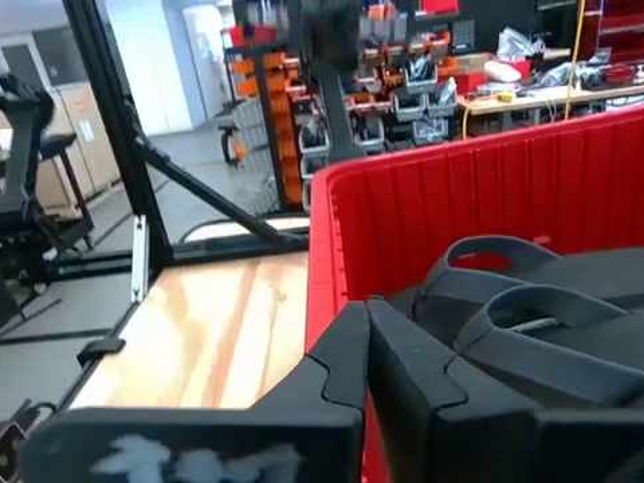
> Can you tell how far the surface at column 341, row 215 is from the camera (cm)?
50.5
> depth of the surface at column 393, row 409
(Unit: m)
0.077
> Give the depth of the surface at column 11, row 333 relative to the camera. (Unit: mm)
2334
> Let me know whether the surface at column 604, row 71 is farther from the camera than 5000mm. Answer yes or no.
no
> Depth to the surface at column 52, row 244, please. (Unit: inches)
32.3
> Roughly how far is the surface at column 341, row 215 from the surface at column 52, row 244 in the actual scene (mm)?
622
